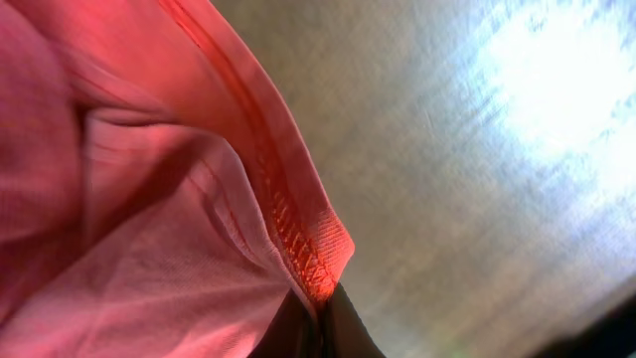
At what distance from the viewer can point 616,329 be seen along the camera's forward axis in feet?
0.670

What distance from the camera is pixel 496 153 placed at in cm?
15.2

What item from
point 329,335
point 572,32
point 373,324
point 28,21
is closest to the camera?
point 329,335

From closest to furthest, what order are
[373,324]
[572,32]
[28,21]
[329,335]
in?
[329,335]
[28,21]
[572,32]
[373,324]

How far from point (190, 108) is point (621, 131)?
0.194 meters

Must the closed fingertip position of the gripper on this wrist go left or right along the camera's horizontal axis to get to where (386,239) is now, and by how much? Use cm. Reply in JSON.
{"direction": "right", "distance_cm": 3.7}

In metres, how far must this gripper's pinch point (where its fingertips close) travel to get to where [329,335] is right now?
0.033

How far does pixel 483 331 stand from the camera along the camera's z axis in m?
0.201

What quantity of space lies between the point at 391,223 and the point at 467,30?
92mm

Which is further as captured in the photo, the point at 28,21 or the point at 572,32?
the point at 572,32

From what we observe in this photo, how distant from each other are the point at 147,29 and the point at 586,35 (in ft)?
0.563

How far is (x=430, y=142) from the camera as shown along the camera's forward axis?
0.147 m

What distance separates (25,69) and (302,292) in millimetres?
124

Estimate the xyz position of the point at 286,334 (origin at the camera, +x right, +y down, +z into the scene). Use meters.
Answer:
(-0.005, 0.030, 0.062)

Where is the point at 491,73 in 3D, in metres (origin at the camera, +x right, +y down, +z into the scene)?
(0.075, -0.045, 0.136)

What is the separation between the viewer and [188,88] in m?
0.114

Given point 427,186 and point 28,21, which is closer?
point 28,21

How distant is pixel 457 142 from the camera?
0.486ft

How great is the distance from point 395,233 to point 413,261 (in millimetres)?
22

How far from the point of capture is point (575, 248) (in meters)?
0.179

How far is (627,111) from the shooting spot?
148 mm

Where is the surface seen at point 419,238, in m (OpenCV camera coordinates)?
(0.055, 0.031, 0.168)

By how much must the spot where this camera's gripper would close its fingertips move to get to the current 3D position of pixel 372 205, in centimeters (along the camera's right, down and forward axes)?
(2.8, -2.1, 6.3)

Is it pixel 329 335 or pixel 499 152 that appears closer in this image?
pixel 329 335

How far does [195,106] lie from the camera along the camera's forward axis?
0.117 m

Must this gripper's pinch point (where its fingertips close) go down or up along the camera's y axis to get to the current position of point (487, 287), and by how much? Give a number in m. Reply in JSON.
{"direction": "down", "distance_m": 0.029}

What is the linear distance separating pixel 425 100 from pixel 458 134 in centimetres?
2.3
